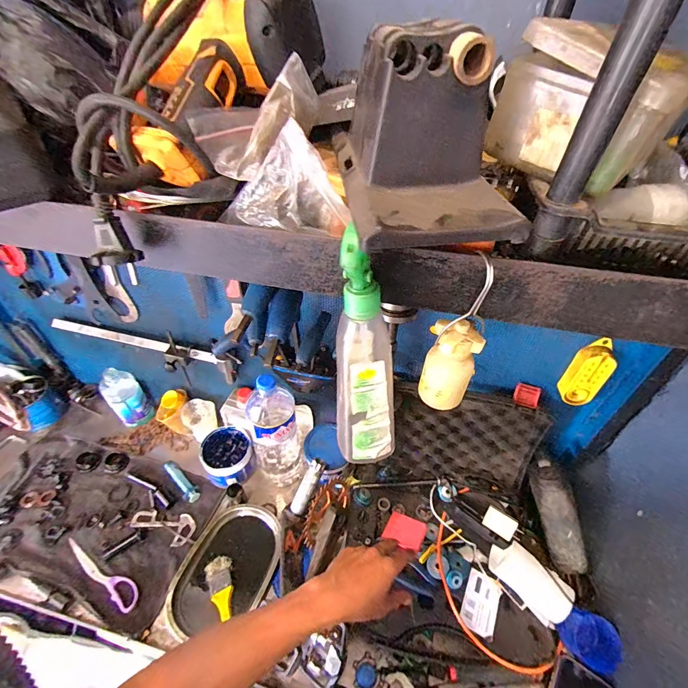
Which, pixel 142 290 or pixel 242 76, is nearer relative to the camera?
pixel 242 76

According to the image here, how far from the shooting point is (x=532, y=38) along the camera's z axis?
20.3 centimetres

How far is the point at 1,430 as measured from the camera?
0.82 metres

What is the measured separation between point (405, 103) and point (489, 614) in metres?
0.69

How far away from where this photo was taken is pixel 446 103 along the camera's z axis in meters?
0.21

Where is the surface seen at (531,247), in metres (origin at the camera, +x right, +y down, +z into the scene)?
(0.128, -0.066, 0.239)

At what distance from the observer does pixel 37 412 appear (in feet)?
2.72

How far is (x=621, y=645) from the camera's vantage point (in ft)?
1.65

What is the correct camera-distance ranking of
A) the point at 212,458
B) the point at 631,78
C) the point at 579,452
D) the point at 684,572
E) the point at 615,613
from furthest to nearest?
the point at 212,458 → the point at 579,452 → the point at 615,613 → the point at 684,572 → the point at 631,78

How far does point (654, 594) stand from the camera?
47.5 centimetres

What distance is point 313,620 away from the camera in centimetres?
42.4

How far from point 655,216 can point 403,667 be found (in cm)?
66.4

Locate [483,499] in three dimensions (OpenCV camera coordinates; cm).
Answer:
(26.9, 30.0, 67.5)

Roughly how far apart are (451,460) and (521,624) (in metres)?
0.27

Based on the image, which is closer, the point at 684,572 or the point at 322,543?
the point at 684,572

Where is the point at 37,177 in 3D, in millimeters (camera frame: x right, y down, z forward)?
(-267, -146, 306)

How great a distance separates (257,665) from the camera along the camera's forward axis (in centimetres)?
39.5

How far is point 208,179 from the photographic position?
0.27 meters

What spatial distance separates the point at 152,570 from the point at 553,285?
74.8 cm

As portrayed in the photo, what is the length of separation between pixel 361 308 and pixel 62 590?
739 mm

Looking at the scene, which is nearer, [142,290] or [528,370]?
[528,370]

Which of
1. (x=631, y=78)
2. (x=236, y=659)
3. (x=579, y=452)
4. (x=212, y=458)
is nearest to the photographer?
(x=631, y=78)

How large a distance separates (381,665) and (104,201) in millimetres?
703
